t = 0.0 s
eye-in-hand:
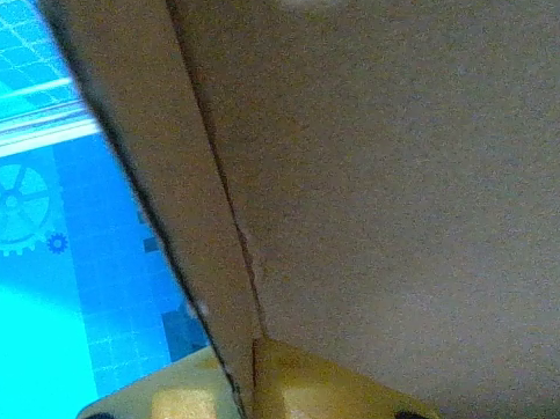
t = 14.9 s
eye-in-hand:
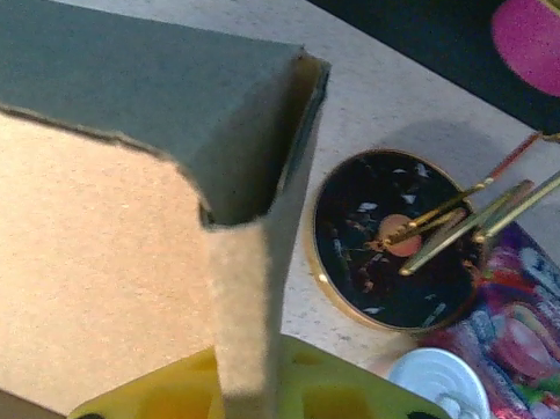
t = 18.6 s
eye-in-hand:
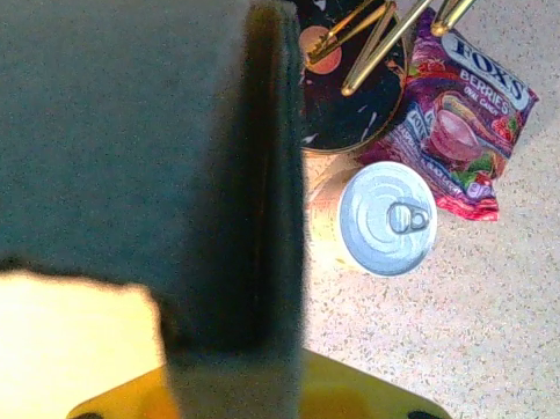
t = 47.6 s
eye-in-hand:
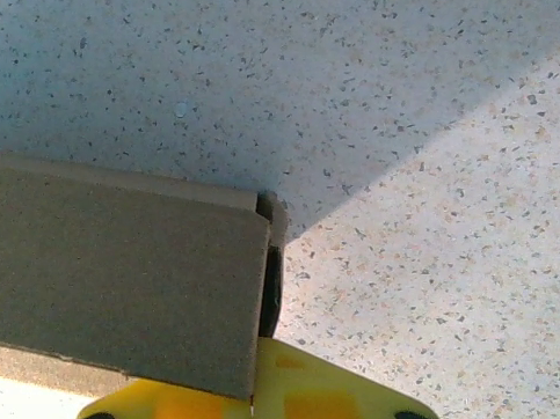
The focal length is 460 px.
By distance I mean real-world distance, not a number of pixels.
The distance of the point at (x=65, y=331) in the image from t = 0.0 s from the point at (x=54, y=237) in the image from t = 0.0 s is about 0.136 metres.
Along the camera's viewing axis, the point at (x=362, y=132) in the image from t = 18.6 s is 0.343 metres out.
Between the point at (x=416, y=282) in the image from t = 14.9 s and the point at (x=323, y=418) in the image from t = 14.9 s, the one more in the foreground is the point at (x=323, y=418) in the image from t = 14.9 s.
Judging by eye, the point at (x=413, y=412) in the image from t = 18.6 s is 0.065 metres from the camera.
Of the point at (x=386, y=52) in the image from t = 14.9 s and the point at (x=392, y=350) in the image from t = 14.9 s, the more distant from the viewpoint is the point at (x=386, y=52) in the image from t = 14.9 s.
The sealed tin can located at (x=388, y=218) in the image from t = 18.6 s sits 0.302 metres from the camera.
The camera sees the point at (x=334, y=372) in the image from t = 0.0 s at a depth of 0.076 metres.
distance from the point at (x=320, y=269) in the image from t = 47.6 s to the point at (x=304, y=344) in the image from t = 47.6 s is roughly 0.042 metres
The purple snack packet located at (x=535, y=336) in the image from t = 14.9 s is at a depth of 0.368 metres.
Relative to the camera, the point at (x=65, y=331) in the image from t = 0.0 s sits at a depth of 0.629 metres.
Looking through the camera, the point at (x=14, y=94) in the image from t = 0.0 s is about 0.570 metres away.
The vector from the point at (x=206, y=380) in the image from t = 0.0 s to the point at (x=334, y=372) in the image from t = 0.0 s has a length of 0.021 metres.
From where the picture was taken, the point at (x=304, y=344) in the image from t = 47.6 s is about 0.245 metres away.
